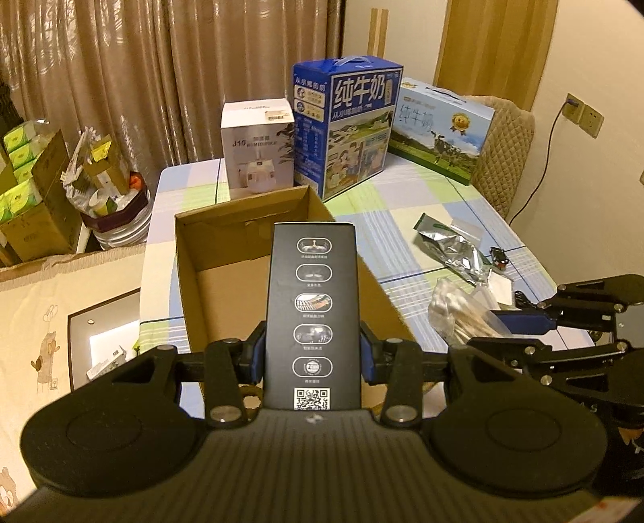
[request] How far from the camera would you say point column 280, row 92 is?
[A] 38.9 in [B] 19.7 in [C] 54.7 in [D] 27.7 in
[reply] C
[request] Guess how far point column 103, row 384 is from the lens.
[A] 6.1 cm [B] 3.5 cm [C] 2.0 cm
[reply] A
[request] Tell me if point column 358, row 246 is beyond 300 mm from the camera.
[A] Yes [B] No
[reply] A
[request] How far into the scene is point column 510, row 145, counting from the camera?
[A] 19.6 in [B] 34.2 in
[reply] B
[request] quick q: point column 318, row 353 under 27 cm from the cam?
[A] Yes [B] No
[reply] A
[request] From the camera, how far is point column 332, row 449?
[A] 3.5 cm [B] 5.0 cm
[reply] B
